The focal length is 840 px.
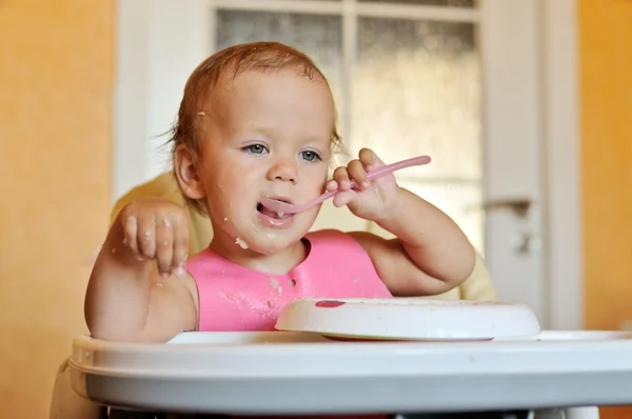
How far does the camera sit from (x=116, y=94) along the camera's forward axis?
1.94 metres

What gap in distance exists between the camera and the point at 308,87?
87 centimetres

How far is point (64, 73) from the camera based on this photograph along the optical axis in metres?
1.92

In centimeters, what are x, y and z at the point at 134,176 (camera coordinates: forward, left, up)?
(192, 42, 8)

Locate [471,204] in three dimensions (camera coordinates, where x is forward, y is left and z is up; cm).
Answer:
(214, -40, 1)

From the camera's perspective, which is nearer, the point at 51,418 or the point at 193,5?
the point at 51,418

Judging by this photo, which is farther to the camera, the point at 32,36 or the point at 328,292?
the point at 32,36

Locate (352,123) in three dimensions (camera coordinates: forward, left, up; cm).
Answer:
(207, -9, 21)

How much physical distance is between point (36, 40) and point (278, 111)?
1263 millimetres

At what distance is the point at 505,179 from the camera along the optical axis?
216 centimetres

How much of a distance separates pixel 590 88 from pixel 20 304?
4.94 ft

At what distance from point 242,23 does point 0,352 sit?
95cm

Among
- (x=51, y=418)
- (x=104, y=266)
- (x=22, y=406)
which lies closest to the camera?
(x=104, y=266)

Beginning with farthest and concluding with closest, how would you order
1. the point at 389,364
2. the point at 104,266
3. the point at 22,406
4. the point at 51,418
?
1. the point at 22,406
2. the point at 51,418
3. the point at 104,266
4. the point at 389,364

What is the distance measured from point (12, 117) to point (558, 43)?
4.48ft

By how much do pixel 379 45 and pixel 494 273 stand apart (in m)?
0.65

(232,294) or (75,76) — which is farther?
(75,76)

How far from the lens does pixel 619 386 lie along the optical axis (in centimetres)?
56

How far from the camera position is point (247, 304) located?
87 cm

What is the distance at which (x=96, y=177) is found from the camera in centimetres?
191

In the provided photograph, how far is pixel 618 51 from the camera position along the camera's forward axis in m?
2.21

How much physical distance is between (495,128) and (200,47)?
77 cm

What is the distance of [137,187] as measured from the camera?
113 centimetres
